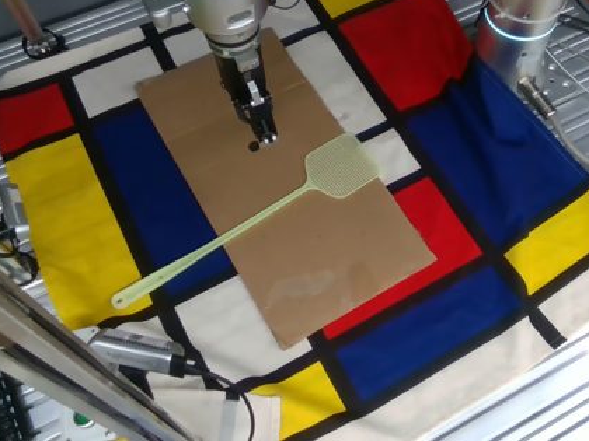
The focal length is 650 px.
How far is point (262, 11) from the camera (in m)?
0.749
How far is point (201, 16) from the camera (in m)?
0.717
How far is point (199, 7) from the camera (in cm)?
70.5
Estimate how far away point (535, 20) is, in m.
1.037
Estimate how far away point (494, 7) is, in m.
1.063
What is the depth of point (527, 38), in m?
1.075
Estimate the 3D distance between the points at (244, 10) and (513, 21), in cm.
51.1
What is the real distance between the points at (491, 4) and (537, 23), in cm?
8.3
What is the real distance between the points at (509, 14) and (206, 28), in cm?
52.9
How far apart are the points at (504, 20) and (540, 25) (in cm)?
5.9
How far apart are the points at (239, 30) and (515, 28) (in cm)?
51.7
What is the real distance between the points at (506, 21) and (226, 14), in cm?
52.8
